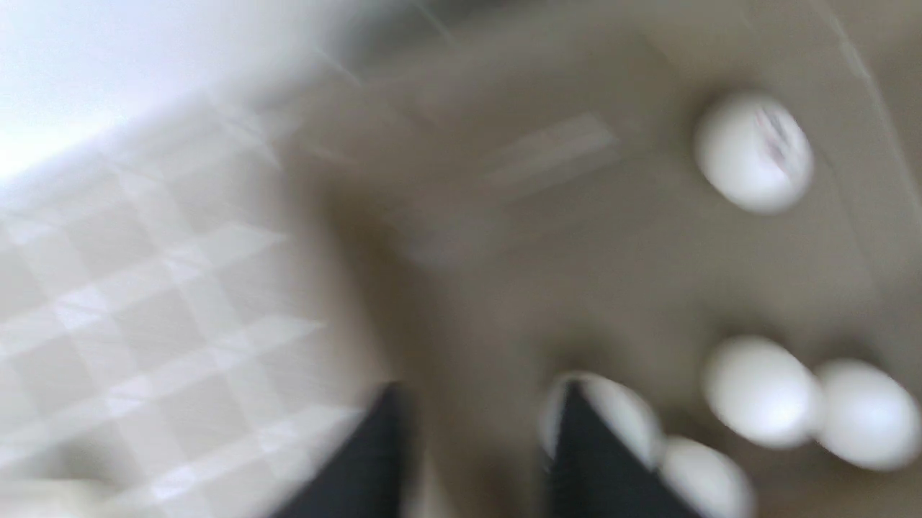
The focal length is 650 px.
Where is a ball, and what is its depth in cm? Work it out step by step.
Position in the image: (872, 429)
Opposite edges: (869, 468), (870, 365)
Span in the image = √((870 - 869)² + (468 - 365)²) = 103 px
Actual span ≈ 4.5 cm
Distance from the camera = focal length × actual span / span in the image = 650 × 4.5 / 103 = 28.4 cm
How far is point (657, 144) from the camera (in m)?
0.296
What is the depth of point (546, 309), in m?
0.290
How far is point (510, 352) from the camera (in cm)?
28.8
